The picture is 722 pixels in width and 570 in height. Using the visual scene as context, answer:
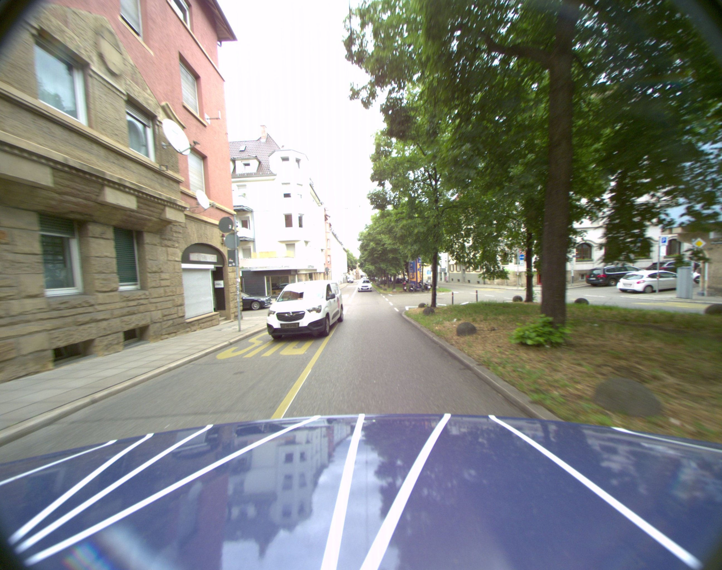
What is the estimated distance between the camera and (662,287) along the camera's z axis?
1731cm

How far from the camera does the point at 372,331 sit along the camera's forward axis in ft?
29.8

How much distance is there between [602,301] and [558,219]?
15141 millimetres

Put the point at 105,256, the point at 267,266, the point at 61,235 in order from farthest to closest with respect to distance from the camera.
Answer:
the point at 267,266, the point at 105,256, the point at 61,235

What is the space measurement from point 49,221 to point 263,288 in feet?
68.5

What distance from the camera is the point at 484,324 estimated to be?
8.17 m

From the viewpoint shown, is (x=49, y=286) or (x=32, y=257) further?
(x=49, y=286)

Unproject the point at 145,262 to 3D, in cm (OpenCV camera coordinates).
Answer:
(-640, -76, 749)

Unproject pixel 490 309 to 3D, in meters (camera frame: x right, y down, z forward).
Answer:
(5.39, 0.90, 10.67)

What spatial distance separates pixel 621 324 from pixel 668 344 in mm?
2443

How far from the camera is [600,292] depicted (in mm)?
19709

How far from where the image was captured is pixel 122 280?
23.1 ft

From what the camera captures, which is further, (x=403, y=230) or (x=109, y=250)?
(x=403, y=230)

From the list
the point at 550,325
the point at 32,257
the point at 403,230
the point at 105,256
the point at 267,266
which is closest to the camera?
the point at 550,325

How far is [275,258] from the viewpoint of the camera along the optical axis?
84.5 ft

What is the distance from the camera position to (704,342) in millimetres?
4780

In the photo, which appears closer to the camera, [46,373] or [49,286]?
[46,373]

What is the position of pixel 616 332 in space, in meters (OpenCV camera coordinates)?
(5.54, 0.96, 5.52)

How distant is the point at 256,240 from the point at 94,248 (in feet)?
73.9

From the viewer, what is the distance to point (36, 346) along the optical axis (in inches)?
194

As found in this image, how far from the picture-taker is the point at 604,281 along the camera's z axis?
2213 centimetres

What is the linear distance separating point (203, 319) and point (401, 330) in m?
7.81

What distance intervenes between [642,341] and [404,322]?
272 inches
